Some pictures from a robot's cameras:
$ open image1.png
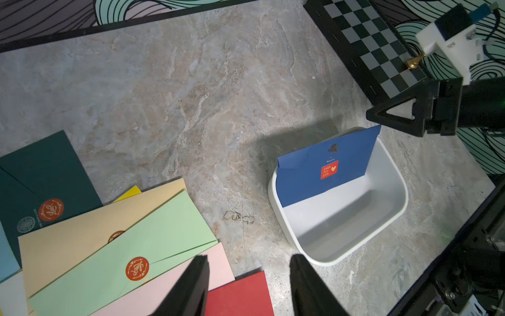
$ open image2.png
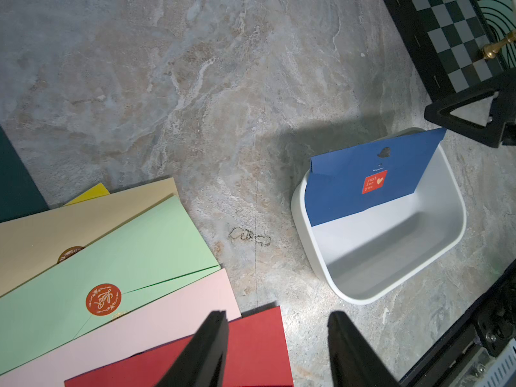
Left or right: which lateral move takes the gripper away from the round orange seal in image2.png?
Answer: Right
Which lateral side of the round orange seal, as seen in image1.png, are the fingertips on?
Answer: Right
